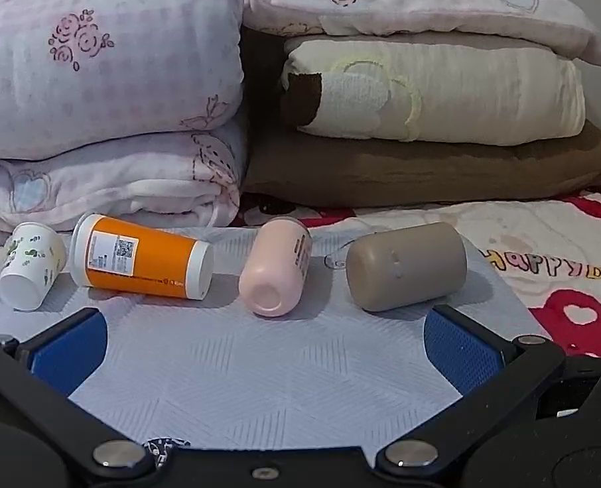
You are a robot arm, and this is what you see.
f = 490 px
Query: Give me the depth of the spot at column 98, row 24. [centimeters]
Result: 49.8 cm
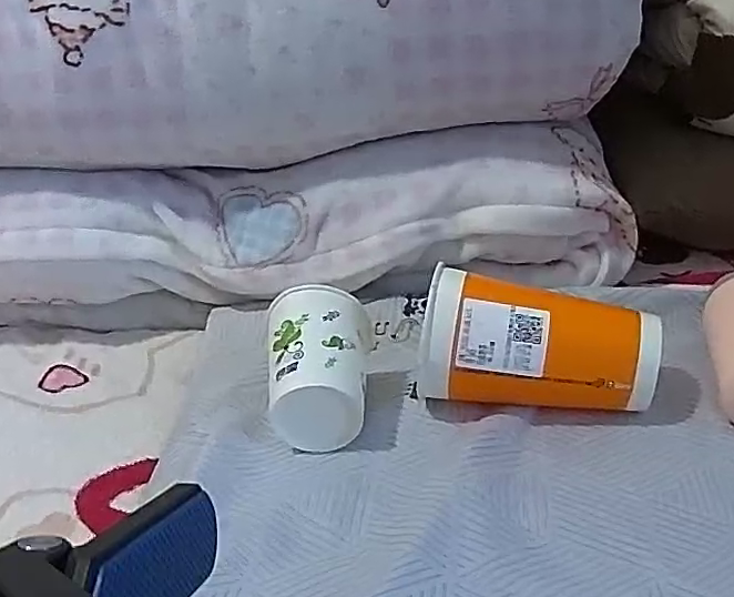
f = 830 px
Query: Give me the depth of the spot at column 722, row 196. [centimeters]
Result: 65.9 cm
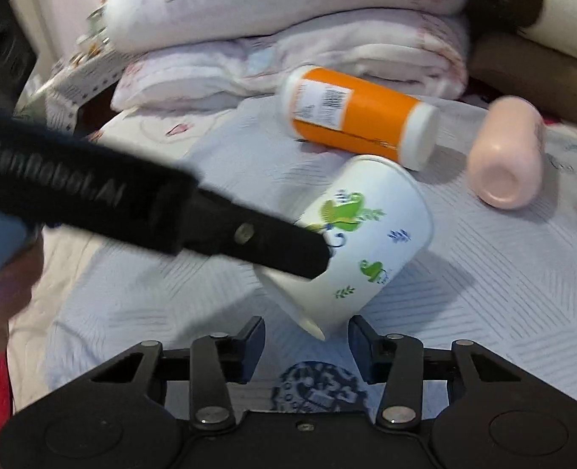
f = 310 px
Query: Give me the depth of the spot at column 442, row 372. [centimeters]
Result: 8.0 cm
